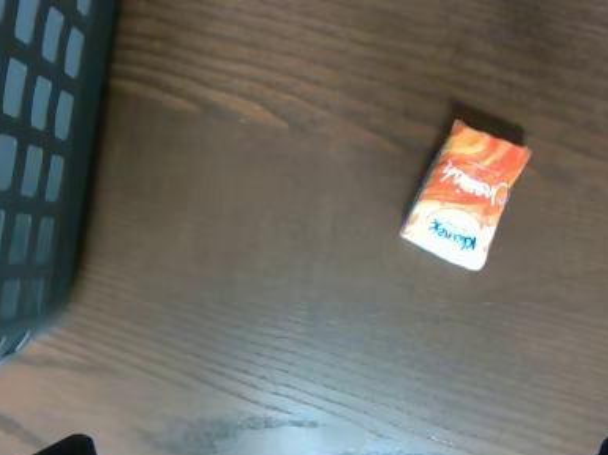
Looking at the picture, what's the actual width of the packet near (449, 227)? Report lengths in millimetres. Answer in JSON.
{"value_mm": 45}

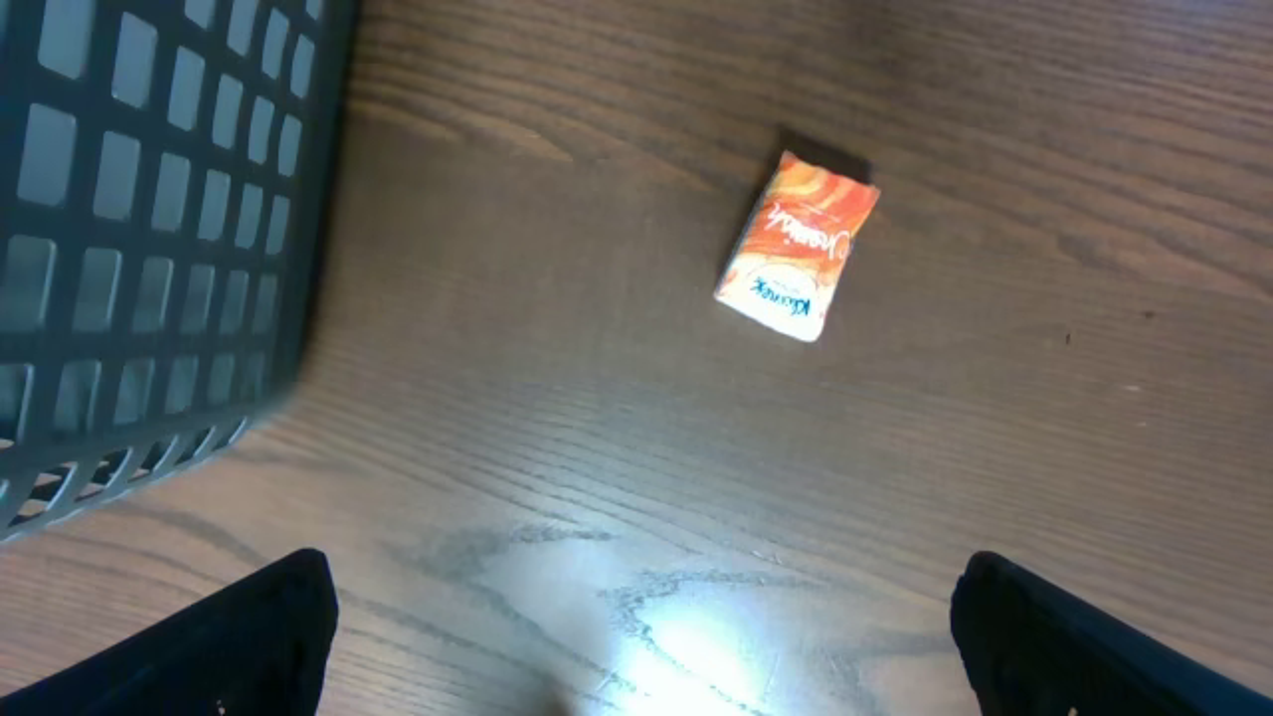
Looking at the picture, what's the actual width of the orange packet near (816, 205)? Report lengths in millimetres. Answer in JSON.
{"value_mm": 46}

